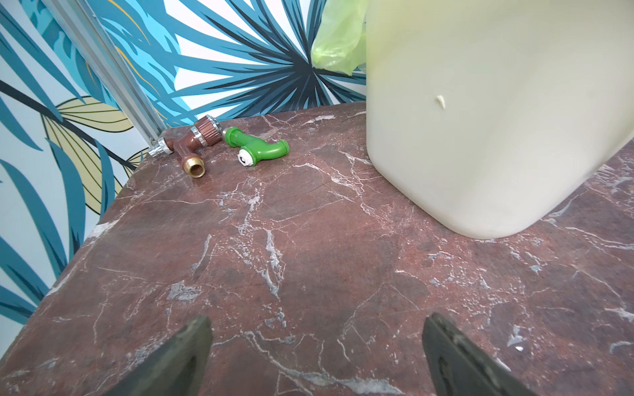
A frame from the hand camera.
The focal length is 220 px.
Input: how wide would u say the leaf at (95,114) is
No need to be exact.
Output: Just about 4 centimeters.
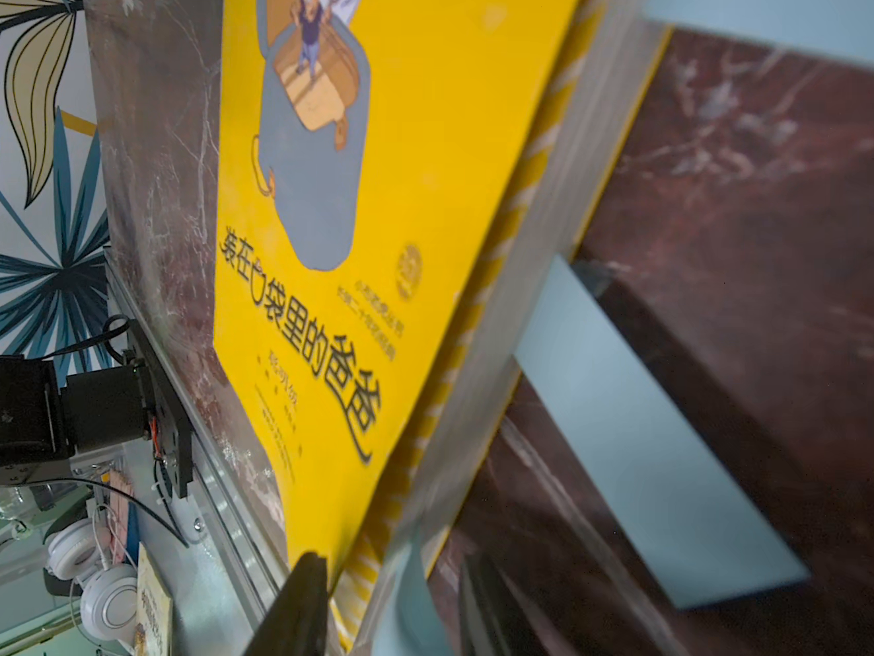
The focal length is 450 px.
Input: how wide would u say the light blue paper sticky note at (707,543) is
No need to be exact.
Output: Just about 2 centimeters.
